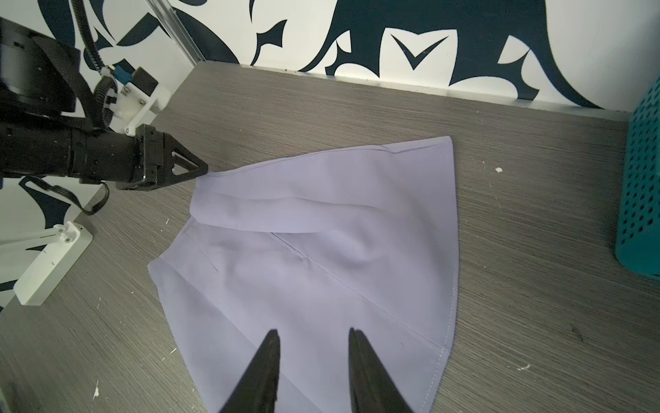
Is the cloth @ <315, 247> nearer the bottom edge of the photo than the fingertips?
no
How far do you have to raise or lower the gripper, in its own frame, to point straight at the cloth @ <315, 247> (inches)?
4.2 down
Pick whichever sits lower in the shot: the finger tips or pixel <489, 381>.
pixel <489, 381>
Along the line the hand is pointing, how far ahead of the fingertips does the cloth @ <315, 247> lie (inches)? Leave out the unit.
8.2
